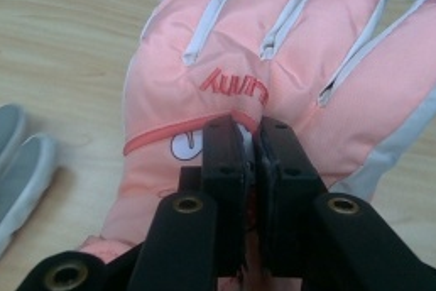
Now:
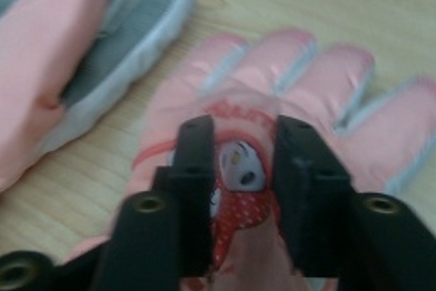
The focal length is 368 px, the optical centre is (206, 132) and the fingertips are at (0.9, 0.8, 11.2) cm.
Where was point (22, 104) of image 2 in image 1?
out of view
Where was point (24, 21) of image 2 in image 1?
out of view
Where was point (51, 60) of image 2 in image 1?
out of view
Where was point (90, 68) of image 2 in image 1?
out of view
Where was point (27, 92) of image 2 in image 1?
out of view
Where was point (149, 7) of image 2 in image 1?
[20, 171]
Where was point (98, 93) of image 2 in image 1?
out of view
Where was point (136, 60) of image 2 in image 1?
[12, 218]
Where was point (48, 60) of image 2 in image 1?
out of view
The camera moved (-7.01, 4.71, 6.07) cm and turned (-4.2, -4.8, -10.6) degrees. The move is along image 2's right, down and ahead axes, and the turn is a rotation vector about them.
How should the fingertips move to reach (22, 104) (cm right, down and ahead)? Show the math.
In image 1: out of view, so can't triangulate
Depth by eye ≈ 12.9 cm
Right of the camera = (x - centre x) * depth / focal length = (22 - 206) * 12.9 / 368 = -6.5 cm
Down from the camera = (y - centre y) * depth / focal length = (104 - 132) * 12.9 / 368 = -1.0 cm
From the fingertips = (right, down, depth) - fingertips = (-6.5, -1.0, 12.9) - (0.9, 0.8, 11.2) = (-7.4, -1.8, 1.7) cm
Between the fingers? no
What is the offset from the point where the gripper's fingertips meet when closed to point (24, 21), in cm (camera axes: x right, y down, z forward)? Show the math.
In image 1: out of view, so can't triangulate
Depth by eye ≈ 13.8 cm
Right of the camera = (x - centre x) * depth / focal length = (24 - 206) * 13.8 / 368 = -6.8 cm
Down from the camera = (y - centre y) * depth / focal length = (21 - 132) * 13.8 / 368 = -4.2 cm
From the fingertips = (right, down, depth) - fingertips = (-6.8, -4.2, 13.8) - (0.9, 0.8, 11.2) = (-7.7, -5.0, 2.6) cm
Between the fingers? no
